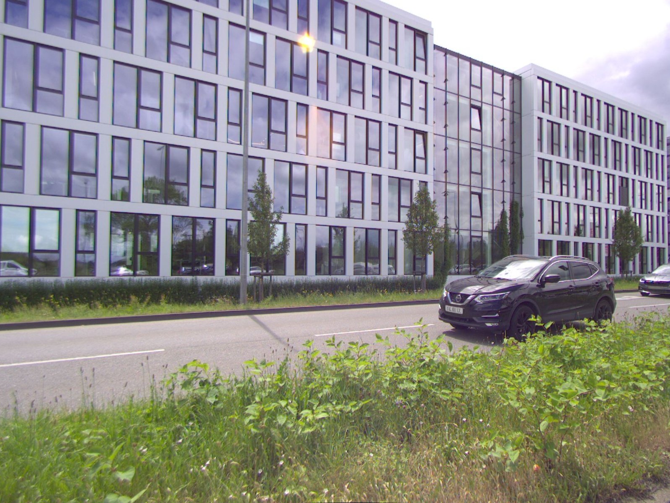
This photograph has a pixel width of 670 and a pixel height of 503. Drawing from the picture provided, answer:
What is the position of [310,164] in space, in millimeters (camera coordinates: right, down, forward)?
(-1440, -5098, 25349)

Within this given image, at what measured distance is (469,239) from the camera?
110ft

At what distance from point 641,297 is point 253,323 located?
48.4 ft

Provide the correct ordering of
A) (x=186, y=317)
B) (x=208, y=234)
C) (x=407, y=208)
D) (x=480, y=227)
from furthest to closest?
(x=480, y=227)
(x=208, y=234)
(x=407, y=208)
(x=186, y=317)

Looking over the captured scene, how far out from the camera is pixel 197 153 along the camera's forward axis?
22.2 metres

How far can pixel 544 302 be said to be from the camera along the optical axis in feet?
25.7

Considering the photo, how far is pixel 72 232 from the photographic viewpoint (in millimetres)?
19705

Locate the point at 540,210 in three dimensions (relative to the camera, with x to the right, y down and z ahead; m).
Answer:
(18.48, -3.57, 36.03)

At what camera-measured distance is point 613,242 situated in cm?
3338

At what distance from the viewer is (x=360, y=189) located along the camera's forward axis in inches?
1069

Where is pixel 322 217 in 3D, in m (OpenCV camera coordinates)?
(-0.77, -2.00, 25.61)

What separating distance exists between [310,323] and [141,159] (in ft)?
53.1

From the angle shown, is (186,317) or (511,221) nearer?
(186,317)

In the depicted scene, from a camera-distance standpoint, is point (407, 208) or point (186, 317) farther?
point (407, 208)

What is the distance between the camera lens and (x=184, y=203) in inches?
862

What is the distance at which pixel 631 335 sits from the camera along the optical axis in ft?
19.1

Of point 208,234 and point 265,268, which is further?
point 208,234

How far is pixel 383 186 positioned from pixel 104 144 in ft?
52.9

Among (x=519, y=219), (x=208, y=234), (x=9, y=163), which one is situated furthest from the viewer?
(x=519, y=219)

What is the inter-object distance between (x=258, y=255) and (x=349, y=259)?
27.5 feet

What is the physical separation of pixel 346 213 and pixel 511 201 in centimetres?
1543

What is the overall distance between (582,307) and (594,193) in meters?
38.6

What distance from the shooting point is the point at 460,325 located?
8885mm
